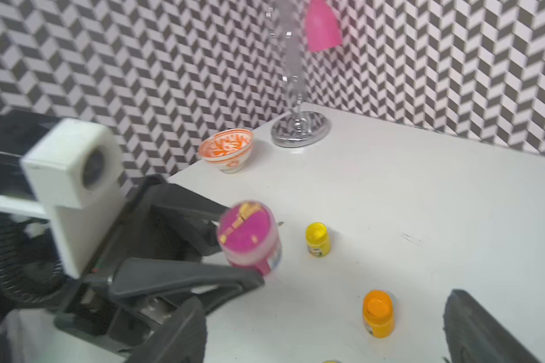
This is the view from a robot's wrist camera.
Question: How far am I from the jar, measured at the fingertips?
Answer: 75mm

